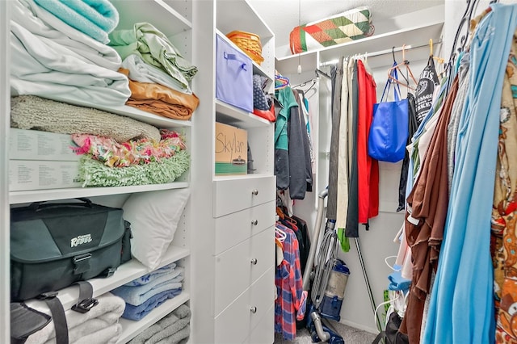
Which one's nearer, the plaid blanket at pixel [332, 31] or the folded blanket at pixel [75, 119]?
Of the plaid blanket at pixel [332, 31] and the folded blanket at pixel [75, 119], the camera is closer to the folded blanket.

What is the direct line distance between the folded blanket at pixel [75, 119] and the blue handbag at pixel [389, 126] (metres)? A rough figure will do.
The folded blanket at pixel [75, 119] and the blue handbag at pixel [389, 126] are 1.44 metres apart.

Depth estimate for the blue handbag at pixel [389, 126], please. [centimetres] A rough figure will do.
The camera sees the blue handbag at pixel [389, 126] at a depth of 159 centimetres.

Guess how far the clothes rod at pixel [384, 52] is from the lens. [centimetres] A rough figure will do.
The clothes rod at pixel [384, 52] has a depth from the camera of 171 centimetres.

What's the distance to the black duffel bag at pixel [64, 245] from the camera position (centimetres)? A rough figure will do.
The distance between the lens and the black duffel bag at pixel [64, 245] is 80 centimetres.

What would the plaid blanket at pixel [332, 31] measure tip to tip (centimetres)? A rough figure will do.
In real life, the plaid blanket at pixel [332, 31] is about 51 centimetres long.

